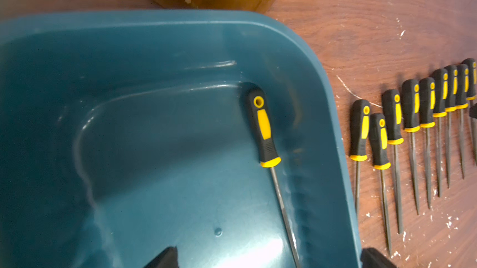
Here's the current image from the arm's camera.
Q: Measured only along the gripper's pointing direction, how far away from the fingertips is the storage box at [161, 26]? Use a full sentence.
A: Looking down the gripper's axis, the fingertips are behind the storage box at [161, 26] by 0.029 m.
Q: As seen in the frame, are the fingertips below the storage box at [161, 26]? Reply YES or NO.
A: YES.
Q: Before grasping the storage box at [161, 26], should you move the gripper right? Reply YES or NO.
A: NO
